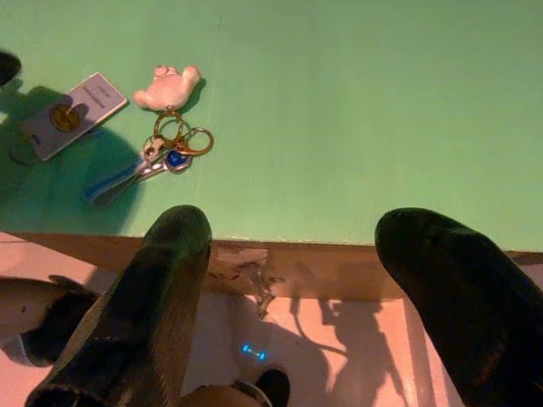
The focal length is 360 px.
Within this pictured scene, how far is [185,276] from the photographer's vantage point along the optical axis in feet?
0.254

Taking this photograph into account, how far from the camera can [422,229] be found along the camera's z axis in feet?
0.273

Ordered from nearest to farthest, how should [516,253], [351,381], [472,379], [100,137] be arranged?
1. [472,379]
2. [516,253]
3. [100,137]
4. [351,381]

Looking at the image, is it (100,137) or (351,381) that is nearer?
(100,137)

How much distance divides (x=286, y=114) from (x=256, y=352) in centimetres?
54.5

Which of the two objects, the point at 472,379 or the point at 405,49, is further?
the point at 405,49

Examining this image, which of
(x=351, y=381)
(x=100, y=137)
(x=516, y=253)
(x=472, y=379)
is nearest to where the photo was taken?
(x=472, y=379)

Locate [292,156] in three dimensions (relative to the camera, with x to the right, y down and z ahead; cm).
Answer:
(1.5, -3.4, 25.6)

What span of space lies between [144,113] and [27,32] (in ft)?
0.549

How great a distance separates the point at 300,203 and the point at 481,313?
7.16 inches

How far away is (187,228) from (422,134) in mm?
217

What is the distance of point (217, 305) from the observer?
72.4cm

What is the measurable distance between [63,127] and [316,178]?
203 millimetres

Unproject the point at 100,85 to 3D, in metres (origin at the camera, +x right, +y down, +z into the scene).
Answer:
(-0.142, -0.099, 0.293)

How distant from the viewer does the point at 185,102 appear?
27.6cm

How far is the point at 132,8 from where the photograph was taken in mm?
334

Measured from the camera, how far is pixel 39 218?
264 mm

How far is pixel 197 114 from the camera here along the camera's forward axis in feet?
0.905

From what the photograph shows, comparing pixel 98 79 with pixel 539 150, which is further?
pixel 98 79

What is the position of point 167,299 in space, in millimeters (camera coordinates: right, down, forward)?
(-19, 18, 66)

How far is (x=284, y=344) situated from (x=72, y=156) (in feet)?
1.773

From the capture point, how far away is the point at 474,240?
7.2 cm

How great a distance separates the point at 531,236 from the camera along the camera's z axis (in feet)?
0.730
